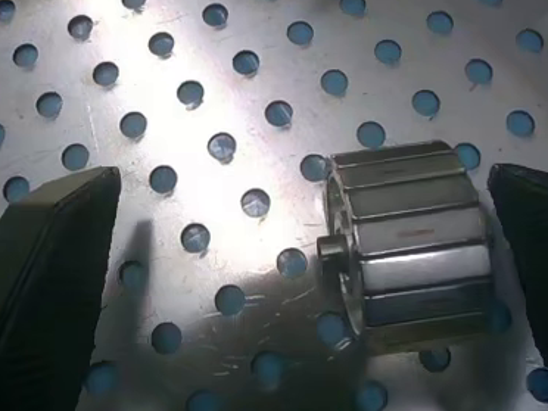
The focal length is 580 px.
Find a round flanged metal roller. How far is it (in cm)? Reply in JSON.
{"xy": [405, 257], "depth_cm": 9.3}
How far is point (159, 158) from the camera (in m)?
0.13
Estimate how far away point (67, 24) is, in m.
0.14
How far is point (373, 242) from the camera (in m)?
0.09
